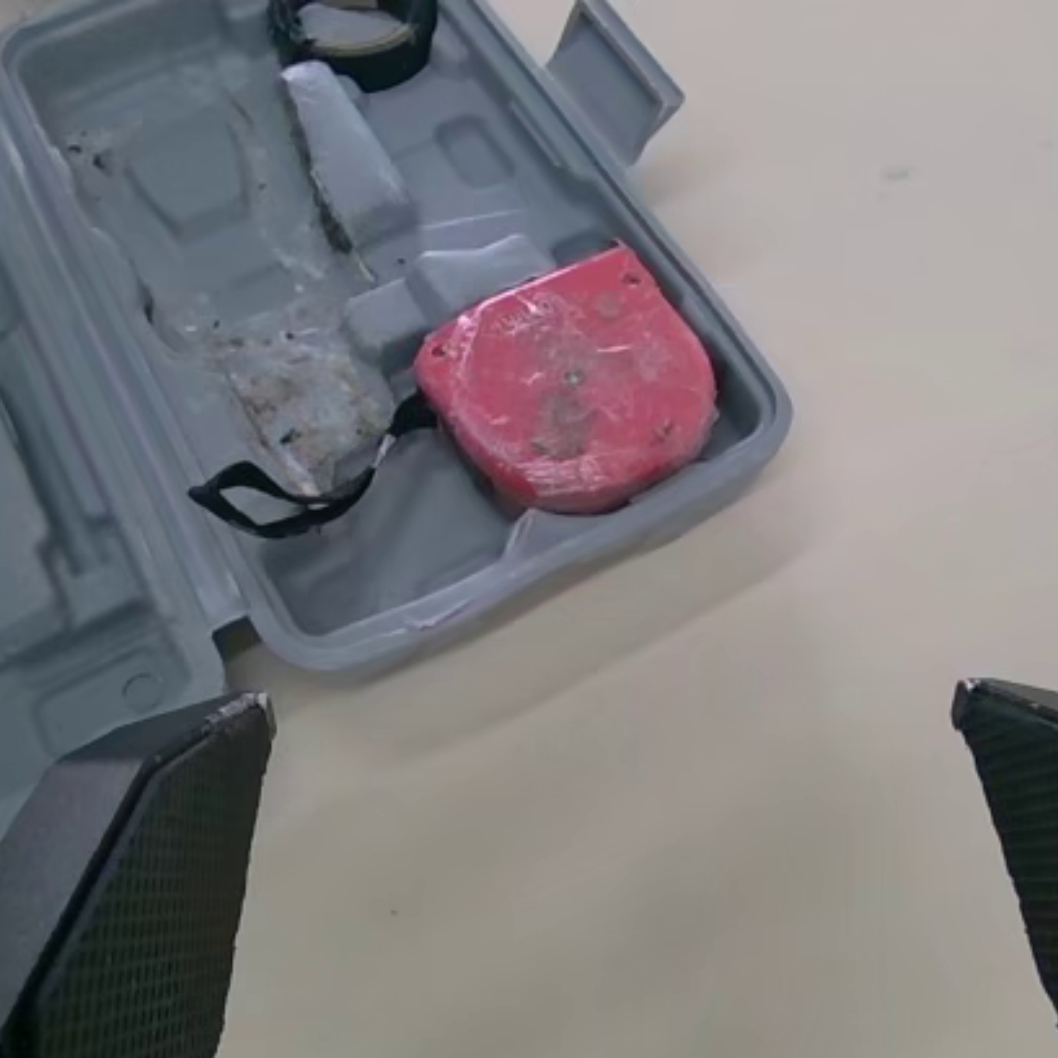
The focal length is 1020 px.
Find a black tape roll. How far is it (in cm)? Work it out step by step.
Pixel: (386, 63)
Edge pixels: (280, 46), (430, 46)
Size in pixels = 430 - 280 = 150 px
Actual size ~ 4.0 cm
Distance from the camera = focal length * actual size / size in pixels = 1020 * 4.0 / 150 = 27.2 cm
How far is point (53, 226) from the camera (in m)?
0.245
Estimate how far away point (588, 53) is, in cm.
24.9
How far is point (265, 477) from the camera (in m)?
0.201
